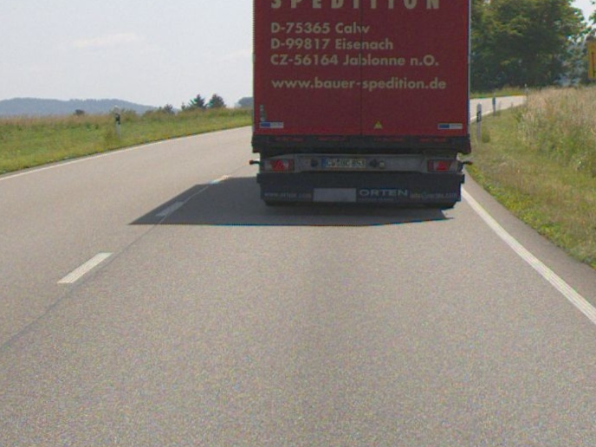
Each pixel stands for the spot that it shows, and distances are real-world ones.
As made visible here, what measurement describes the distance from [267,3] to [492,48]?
8.63 feet

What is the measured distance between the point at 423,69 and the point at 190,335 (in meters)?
16.1

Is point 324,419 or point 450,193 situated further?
point 450,193

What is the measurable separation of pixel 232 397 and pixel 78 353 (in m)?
2.35

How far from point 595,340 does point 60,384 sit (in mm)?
4236

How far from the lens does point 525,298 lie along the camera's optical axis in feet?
70.5

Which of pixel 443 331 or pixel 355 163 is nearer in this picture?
pixel 443 331

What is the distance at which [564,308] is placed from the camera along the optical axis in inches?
811

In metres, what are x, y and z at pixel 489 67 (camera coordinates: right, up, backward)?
(2.17, 1.75, -33.54)

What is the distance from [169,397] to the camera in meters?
14.6

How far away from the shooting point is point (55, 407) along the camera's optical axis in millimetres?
14084

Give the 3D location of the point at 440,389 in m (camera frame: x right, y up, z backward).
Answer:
(0.72, -0.83, -15.07)

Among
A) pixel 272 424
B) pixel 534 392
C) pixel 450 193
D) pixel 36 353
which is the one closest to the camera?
pixel 272 424

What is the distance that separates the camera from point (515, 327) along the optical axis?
61.9 feet

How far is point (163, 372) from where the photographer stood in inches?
616

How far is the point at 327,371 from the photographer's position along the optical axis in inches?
623

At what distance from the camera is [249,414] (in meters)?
13.8

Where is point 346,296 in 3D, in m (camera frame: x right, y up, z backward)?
(0.35, -0.52, -21.46)

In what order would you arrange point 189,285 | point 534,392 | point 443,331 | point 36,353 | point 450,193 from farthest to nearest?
point 450,193
point 189,285
point 443,331
point 36,353
point 534,392

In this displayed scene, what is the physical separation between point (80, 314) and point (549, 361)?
4033 millimetres

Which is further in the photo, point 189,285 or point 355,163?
point 355,163

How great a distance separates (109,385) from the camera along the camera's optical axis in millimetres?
15001

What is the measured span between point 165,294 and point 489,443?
340 inches
